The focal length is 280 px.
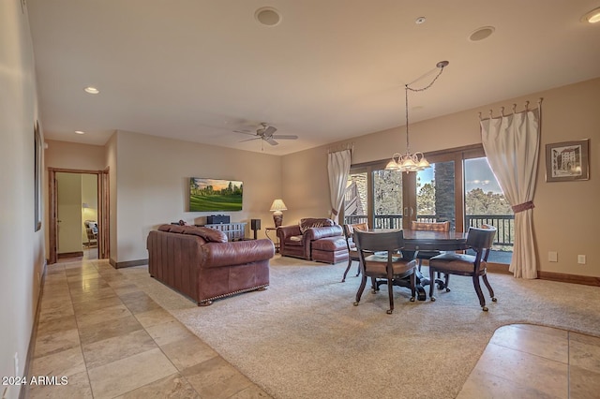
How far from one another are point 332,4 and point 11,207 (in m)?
2.65

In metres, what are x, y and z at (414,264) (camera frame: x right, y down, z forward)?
(1.36, 0.77, 3.28)

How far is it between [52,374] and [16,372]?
1.72 ft

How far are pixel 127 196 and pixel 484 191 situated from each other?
6.81m

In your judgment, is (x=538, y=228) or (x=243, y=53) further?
(x=538, y=228)

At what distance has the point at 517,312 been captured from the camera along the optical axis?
2.88m

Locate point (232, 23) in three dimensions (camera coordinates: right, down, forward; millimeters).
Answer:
(-608, -1594, 2506)

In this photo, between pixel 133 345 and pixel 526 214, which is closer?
pixel 133 345

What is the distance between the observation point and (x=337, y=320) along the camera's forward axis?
275 centimetres

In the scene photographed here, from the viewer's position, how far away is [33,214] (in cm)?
298

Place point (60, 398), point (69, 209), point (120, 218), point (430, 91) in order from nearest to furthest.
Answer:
point (60, 398) → point (430, 91) → point (120, 218) → point (69, 209)

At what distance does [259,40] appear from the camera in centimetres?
276

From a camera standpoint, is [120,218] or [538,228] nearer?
[538,228]

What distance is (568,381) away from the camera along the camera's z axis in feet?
5.89

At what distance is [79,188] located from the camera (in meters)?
7.61

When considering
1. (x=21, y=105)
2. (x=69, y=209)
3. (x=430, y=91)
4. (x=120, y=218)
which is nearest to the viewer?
(x=21, y=105)

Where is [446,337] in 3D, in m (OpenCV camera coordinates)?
(1.25, 1.18, 2.36)

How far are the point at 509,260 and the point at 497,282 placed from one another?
85 centimetres

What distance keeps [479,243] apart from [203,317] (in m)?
3.05

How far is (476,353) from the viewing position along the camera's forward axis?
2.11 metres

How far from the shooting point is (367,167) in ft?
21.2

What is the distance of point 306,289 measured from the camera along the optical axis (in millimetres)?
3793

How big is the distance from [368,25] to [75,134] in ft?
21.1
